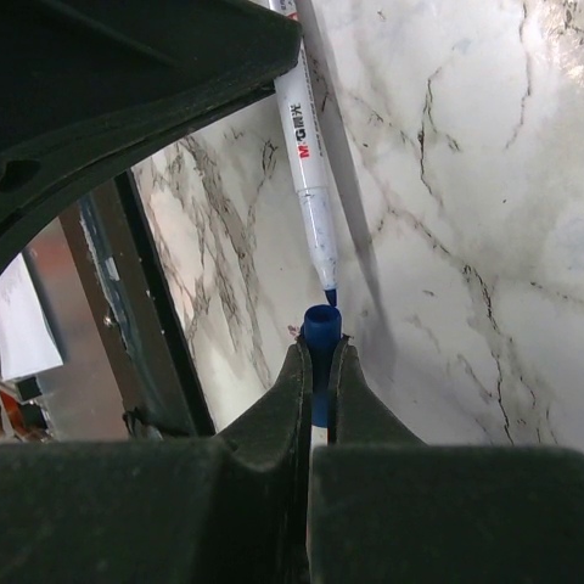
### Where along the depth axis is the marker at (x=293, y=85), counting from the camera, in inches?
About 5.2 inches.

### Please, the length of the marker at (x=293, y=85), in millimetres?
About 67 millimetres.

